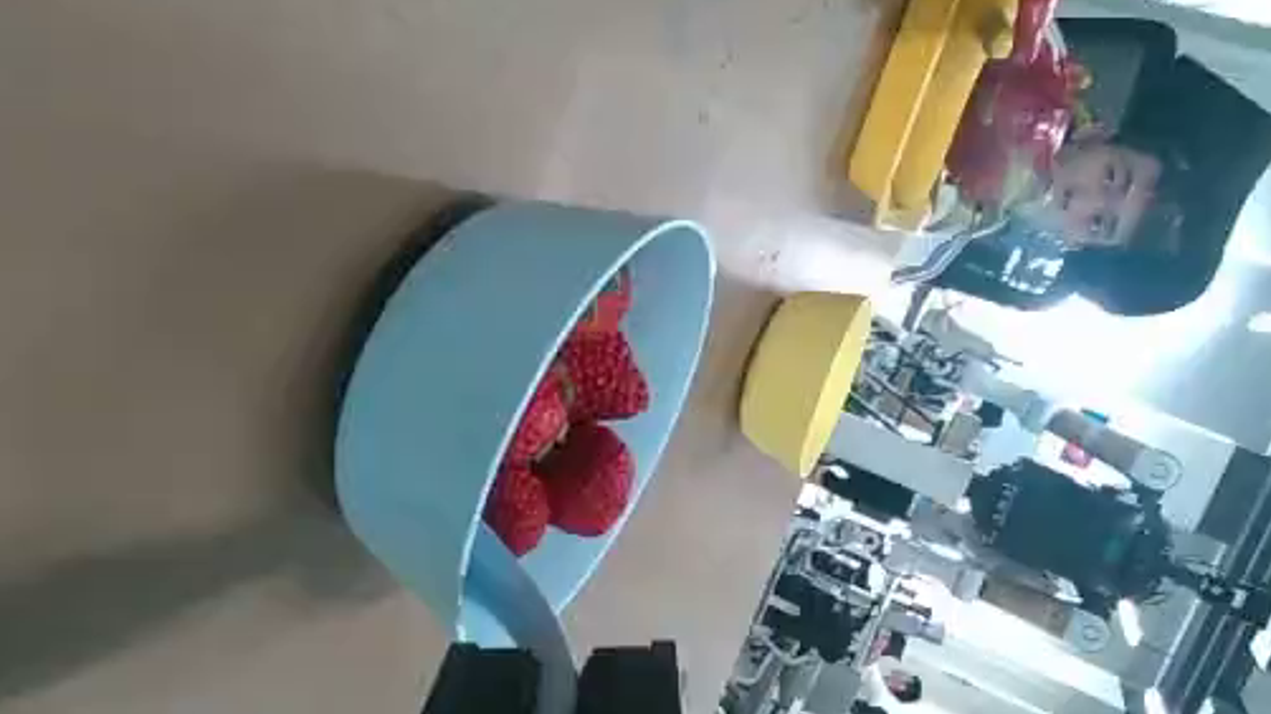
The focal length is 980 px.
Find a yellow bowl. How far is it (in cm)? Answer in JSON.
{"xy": [811, 345], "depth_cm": 55.3}
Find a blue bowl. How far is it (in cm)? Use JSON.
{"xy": [457, 353], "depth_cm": 19.7}
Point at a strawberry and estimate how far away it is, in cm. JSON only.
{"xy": [586, 472], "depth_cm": 26.2}
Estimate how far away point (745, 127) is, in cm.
40.8
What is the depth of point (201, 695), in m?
0.218
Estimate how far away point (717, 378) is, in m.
0.525
